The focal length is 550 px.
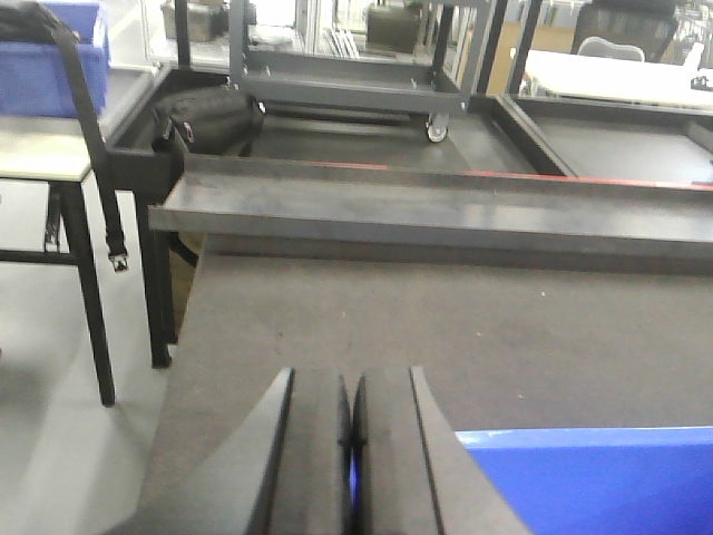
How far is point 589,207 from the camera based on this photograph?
1.077 metres

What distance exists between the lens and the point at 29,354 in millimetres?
1746

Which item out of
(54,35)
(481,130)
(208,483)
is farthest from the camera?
(481,130)

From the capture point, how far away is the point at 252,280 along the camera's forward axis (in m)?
0.843

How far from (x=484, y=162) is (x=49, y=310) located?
154.4 centimetres

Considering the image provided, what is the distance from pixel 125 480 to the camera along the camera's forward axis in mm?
1406

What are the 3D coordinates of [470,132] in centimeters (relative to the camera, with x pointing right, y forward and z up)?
(41.9, 181.2, 36.5)

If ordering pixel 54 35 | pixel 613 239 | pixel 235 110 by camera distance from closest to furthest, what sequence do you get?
pixel 613 239 < pixel 54 35 < pixel 235 110

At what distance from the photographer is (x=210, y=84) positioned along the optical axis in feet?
5.821

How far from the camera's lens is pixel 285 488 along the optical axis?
0.251 ft

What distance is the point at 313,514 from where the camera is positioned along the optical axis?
0.236ft

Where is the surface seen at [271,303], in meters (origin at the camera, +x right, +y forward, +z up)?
(-0.105, 0.799, -0.089)

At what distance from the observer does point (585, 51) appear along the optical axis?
2949mm

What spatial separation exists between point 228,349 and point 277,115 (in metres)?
1.222

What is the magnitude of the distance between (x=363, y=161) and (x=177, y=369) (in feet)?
3.228

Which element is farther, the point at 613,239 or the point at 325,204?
the point at 325,204

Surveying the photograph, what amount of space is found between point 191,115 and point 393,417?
1.281m

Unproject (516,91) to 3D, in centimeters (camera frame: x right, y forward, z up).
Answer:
(64.5, 206.0, 56.4)

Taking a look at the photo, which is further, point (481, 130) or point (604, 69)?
point (604, 69)

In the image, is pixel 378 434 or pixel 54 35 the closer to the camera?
pixel 378 434

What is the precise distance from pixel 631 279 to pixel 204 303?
0.685 m

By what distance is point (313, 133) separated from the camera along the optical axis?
5.626 ft

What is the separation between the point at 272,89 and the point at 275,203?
0.637m
